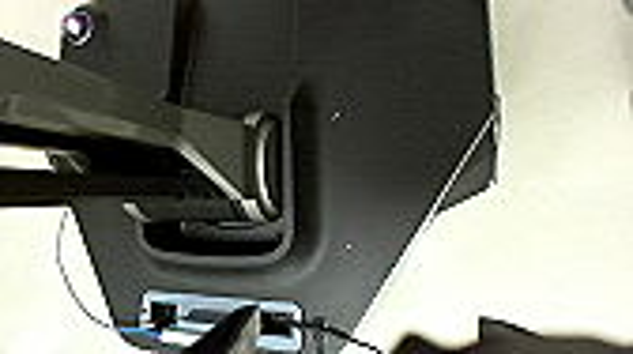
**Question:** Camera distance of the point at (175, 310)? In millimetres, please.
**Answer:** The point at (175, 310) sits about 420 millimetres away.

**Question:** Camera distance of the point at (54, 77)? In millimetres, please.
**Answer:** The point at (54, 77) sits about 183 millimetres away.

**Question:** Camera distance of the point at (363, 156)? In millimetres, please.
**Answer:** The point at (363, 156) sits about 385 millimetres away.

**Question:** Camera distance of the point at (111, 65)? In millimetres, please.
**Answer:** The point at (111, 65) sits about 514 millimetres away.

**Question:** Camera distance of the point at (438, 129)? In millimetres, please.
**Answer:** The point at (438, 129) sits about 372 millimetres away.

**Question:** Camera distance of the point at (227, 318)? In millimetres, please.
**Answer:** The point at (227, 318) sits about 108 millimetres away.

